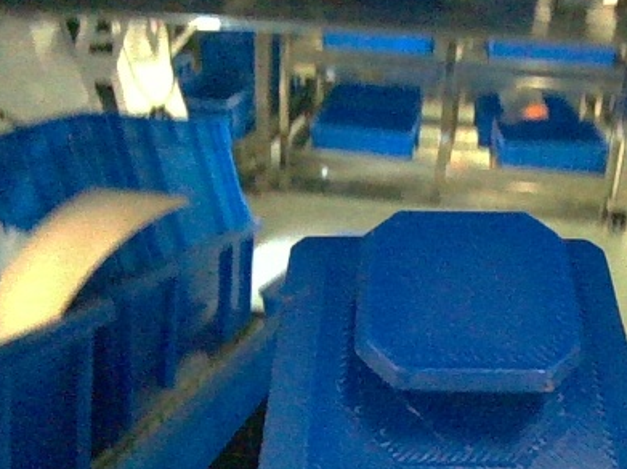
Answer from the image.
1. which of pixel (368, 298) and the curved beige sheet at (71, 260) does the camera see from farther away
curved beige sheet at (71, 260)
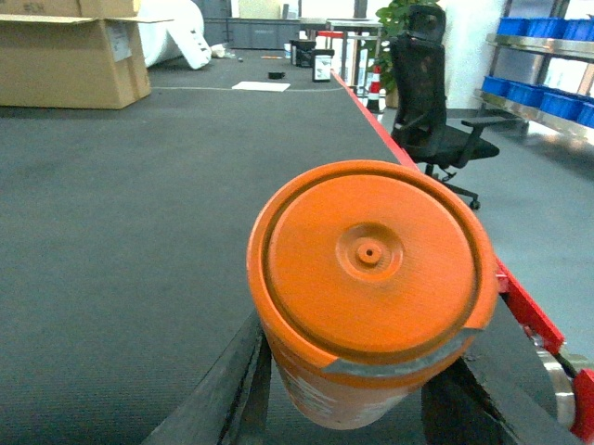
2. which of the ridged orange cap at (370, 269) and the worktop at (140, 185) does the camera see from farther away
worktop
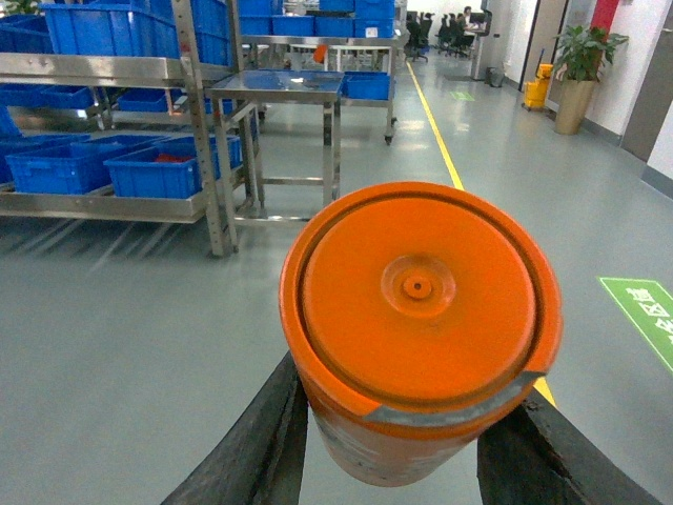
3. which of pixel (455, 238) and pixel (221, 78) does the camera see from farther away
pixel (221, 78)
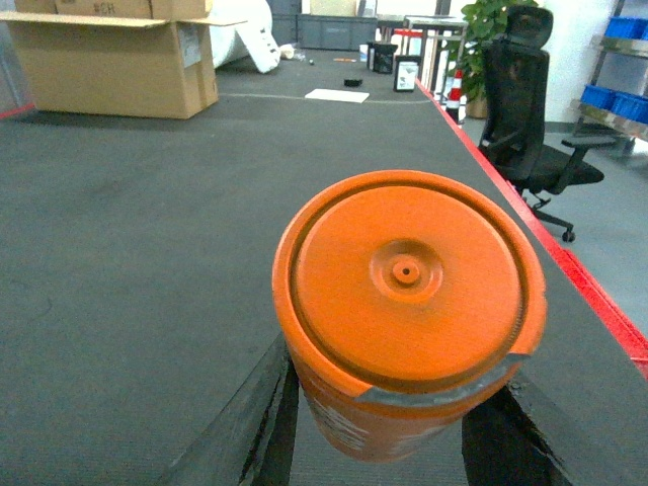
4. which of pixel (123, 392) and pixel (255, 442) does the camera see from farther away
pixel (123, 392)
